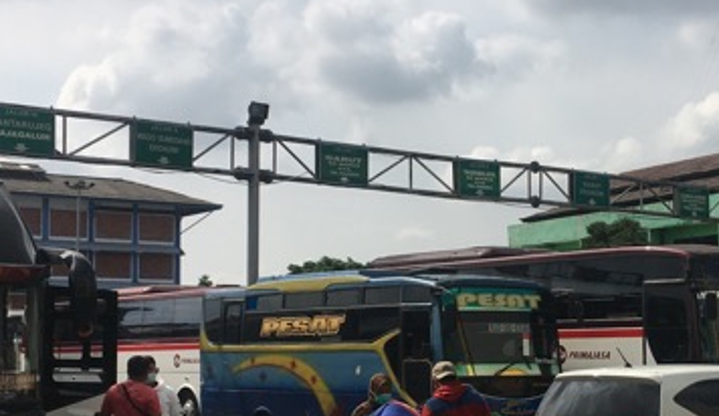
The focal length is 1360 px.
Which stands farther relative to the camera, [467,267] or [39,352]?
[467,267]

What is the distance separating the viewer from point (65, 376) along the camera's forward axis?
13.6 meters

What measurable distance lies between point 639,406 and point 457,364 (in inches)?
328

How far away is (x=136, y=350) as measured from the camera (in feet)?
107

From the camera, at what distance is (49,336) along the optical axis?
43.2ft

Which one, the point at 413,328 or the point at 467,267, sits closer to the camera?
the point at 413,328

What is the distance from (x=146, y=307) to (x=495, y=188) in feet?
32.2

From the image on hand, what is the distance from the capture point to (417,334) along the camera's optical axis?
2029 cm

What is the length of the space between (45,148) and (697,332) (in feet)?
46.7

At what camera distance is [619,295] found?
22.8m

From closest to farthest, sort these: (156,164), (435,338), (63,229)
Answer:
(435,338) → (156,164) → (63,229)

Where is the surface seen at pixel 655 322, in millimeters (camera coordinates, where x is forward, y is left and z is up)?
(21998, -4877, -1877)

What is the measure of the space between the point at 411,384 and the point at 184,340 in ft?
38.8

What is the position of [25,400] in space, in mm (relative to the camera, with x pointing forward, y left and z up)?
(12545, 3003, -1751)

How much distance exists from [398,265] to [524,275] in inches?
215

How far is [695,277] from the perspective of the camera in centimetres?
2142

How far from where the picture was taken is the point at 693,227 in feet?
196

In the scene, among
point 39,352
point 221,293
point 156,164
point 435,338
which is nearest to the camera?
point 39,352

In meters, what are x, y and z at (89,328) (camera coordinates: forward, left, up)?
(13.03, 2.52, -1.14)

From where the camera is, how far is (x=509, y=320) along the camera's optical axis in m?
20.4

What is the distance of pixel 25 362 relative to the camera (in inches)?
503

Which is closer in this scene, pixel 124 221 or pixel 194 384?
pixel 194 384

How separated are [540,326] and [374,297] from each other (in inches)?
104
